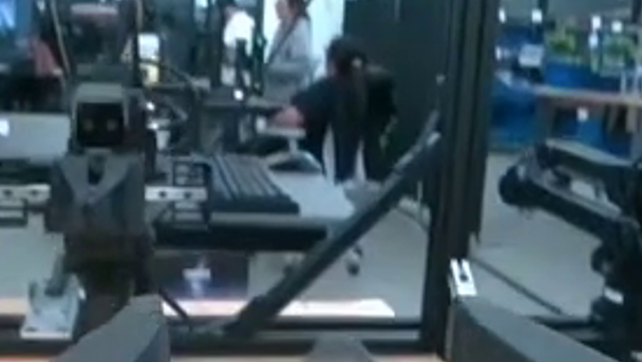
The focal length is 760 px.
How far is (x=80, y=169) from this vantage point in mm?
575

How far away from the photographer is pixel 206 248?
110.3cm

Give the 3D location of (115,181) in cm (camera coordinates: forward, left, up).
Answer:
(56.2, 15.7, 0.0)

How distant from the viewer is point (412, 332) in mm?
845

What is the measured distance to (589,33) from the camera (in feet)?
17.495

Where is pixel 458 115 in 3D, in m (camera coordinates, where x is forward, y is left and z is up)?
(0.791, -0.136, 0.066)

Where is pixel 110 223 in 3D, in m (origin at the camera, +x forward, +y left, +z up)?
(0.553, 0.159, -0.032)

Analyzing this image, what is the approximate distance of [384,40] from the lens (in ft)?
15.729

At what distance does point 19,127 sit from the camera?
53.01 inches

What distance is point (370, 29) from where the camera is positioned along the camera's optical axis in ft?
15.856

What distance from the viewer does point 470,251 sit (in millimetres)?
816

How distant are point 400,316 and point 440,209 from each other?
0.489 ft

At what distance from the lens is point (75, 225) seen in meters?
0.550
